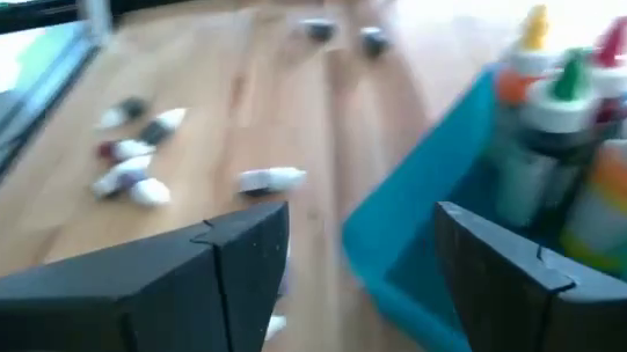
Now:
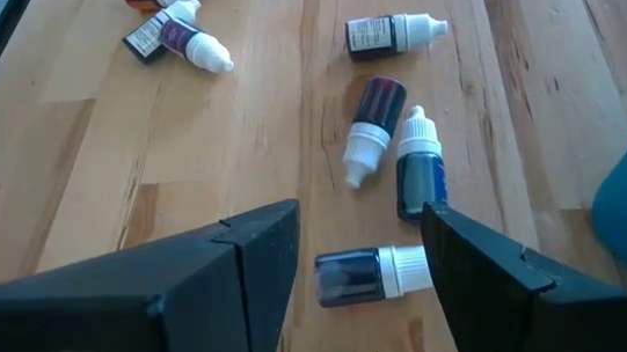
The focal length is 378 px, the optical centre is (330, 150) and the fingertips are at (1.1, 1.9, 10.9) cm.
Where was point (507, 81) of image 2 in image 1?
[336, 211]
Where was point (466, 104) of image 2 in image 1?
[309, 226]
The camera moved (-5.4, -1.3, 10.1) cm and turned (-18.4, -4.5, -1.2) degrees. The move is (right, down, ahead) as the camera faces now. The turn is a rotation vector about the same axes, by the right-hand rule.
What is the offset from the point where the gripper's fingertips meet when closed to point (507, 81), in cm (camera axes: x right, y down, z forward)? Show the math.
In image 1: (336, 211)
Lens distortion: small
Corrected for the turn = (336, 211) rotated by (18.4, 4.5, 1.2) degrees = (366, 89)
Disparity in x = 366 - 507 = -141 px
Pixels from centre = 366 - 330 = 36 px
Depth = (focal length * move right - pixels from centre * move ahead) / disparity = (378 * (-5.4) - 36 * 10.1) / (-141) = (-2041.2 - 363.6) / (-141) = -2404.8 / (-141) = 17.1 cm
Right of the camera = (x - centre x) * depth / focal length = (507 - 330) * 17.1 / 378 = 8.0 cm
Down from the camera = (y - centre y) * depth / focal length = (81 - 150) * 17.1 / 378 = -3.1 cm
Offset = (right, down, depth) - fingertips = (8.0, -3.1, 17.1) - (1.1, 1.9, 10.9) = (6.9, -5.0, 6.2) cm
Between the fingers? no
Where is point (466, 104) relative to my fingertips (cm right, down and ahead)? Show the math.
In image 1: (309, 226)
Lens distortion: small
Corrected for the turn = (309, 226) rotated by (18.4, 4.5, 1.2) degrees = (339, 103)
Disparity in x = 339 - 466 = -127 px
Pixels from centre = 339 - 330 = 9 px
Depth = (focal length * move right - pixels from centre * move ahead) / disparity = (378 * (-5.4) - 9 * 10.1) / (-127) = (-2041.2 - 90.9) / (-127) = -2132.1 / (-127) = 16.8 cm
Right of the camera = (x - centre x) * depth / focal length = (466 - 330) * 16.8 / 378 = 6.0 cm
Down from the camera = (y - centre y) * depth / focal length = (104 - 150) * 16.8 / 378 = -2.0 cm
Offset = (right, down, depth) - fingertips = (6.0, -2.0, 16.8) - (1.1, 1.9, 10.9) = (4.9, -3.9, 5.9) cm
Between the fingers? no
